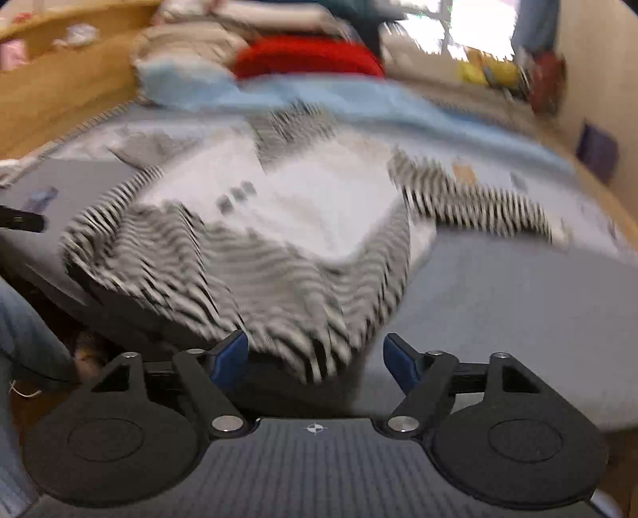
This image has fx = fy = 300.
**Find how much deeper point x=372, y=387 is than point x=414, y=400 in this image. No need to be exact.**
19 cm farther.

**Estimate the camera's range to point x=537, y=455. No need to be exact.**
I'd estimate 4 cm.

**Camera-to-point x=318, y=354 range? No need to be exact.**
That's 25 cm.

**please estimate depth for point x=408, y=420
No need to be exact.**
That's 6 cm.

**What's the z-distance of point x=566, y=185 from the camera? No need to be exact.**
Somewhere near 70 cm.

